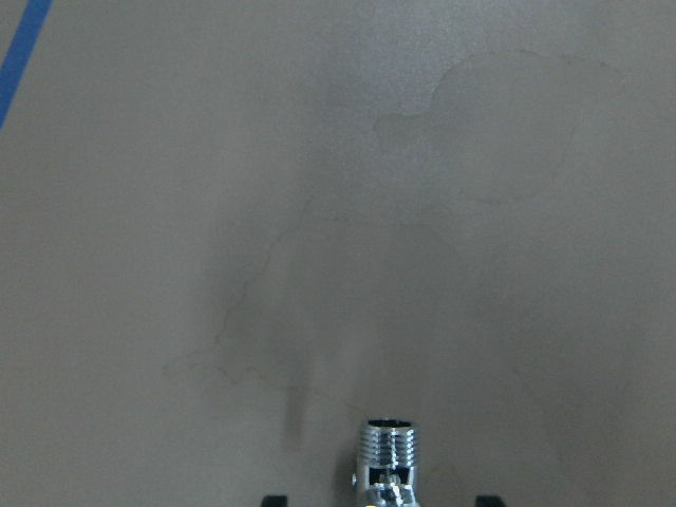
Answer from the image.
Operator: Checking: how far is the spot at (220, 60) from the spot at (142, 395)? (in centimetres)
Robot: 14.0 cm
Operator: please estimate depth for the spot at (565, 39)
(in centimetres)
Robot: 20.8 cm
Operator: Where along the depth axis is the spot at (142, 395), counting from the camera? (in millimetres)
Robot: 191 mm
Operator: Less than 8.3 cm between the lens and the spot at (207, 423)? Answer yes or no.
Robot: no
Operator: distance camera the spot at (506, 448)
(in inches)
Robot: 7.5 in
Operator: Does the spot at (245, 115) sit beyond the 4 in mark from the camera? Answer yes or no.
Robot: yes
